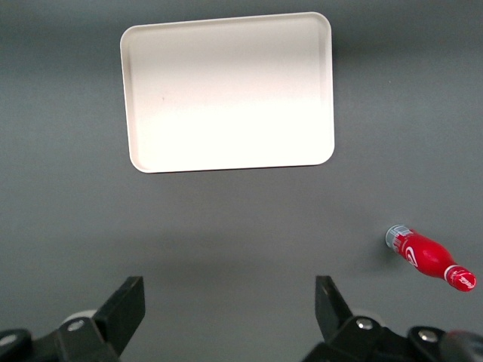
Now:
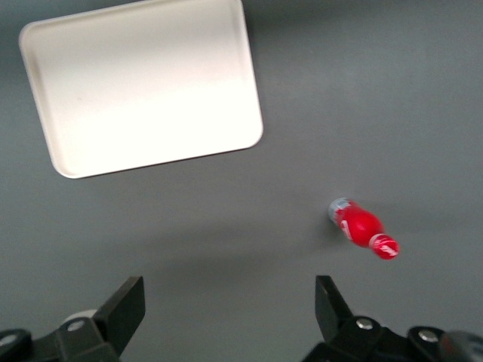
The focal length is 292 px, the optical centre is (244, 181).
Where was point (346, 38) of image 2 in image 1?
[425, 73]
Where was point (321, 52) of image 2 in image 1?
[398, 83]
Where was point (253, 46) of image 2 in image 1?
[335, 70]
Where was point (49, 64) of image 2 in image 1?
[141, 64]
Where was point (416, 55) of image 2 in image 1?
out of view
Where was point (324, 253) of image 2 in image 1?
[375, 276]
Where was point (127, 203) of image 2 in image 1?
[192, 202]
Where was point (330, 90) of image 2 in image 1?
[402, 120]
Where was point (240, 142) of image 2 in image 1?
[309, 159]
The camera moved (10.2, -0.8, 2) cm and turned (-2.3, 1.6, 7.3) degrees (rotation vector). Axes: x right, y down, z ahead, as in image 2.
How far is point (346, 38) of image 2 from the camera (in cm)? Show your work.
Same point in image 1: (425, 73)
Lens distortion: small
Corrected for the turn = (425, 73) rotated by (2.3, -1.6, -7.3) degrees = (401, 40)
Shift in x = 401 - 346 = 55 px
Pixels from centre = 401 - 244 = 157 px
Depth = (focal length · move right - pixels from centre · move ahead) / shift = (292 · 10.2 - 157 · 2) / 55 = (2978.4 - 314) / 55 = 2664.4 / 55 = 48.4 cm
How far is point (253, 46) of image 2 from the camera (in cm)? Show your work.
Same point in image 1: (335, 70)
Lens distortion: small
Corrected for the turn = (335, 70) rotated by (2.3, -1.6, -7.3) degrees = (312, 47)
Shift in x = 312 - 253 = 59 px
Pixels from centre = 312 - 244 = 68 px
Depth = (focal length · move right - pixels from centre · move ahead) / shift = (292 · 10.2 - 68 · 2) / 59 = (2978.4 - 136) / 59 = 2842.4 / 59 = 48.2 cm
